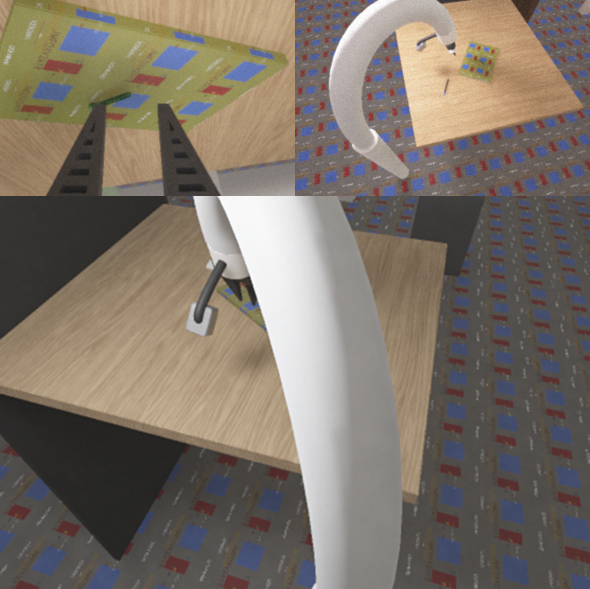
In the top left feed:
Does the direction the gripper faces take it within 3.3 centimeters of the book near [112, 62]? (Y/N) N
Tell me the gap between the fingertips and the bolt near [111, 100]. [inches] Approximately 5.8 inches.
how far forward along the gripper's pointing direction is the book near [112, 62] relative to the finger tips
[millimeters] 95 millimeters.
